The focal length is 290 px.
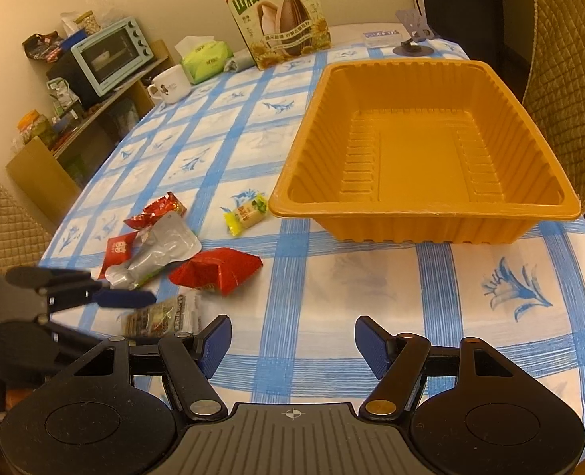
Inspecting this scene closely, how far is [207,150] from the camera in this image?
42.8cm

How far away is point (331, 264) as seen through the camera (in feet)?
0.77

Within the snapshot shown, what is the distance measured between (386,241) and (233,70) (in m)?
0.67

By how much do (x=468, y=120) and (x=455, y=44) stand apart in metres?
0.40

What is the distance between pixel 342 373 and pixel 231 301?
0.11 meters

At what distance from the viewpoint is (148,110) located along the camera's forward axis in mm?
1229

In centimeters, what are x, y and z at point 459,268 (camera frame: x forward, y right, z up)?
(19.9, 12.6, -2.2)

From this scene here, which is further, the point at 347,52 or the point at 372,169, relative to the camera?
the point at 347,52

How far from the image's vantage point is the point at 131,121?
1.23 metres

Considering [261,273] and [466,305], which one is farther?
[261,273]

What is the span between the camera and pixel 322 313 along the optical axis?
0.21 meters

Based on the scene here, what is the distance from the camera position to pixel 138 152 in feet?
1.75

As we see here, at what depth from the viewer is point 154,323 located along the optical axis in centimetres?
22.2

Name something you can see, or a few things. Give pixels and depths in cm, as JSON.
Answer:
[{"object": "seed box", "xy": [280, 22], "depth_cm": 53.8}, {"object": "twist-wrapped candy", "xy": [246, 215], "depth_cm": 28.5}, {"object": "table", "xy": [373, 277], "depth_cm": 21.7}, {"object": "foil pouch", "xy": [162, 249], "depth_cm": 27.2}, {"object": "tray", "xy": [433, 209], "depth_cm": 15.9}]

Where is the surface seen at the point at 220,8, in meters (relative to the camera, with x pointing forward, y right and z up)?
(1.070, -0.333, 1.075)

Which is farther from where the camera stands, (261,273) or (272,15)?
(272,15)

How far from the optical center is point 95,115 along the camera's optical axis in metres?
0.91

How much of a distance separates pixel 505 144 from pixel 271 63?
0.56 metres
